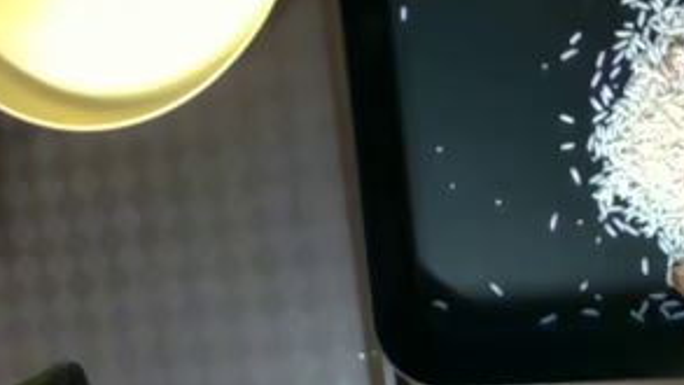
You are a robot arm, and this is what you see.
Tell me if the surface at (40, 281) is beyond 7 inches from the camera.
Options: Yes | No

Yes

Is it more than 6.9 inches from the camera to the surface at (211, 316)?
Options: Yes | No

Yes

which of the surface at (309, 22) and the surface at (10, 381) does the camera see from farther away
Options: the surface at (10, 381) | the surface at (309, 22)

the surface at (10, 381)

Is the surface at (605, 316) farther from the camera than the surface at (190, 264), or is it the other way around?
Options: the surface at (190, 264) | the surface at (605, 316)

the surface at (190, 264)

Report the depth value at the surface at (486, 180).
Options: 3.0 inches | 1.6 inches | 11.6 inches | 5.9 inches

11.6 inches

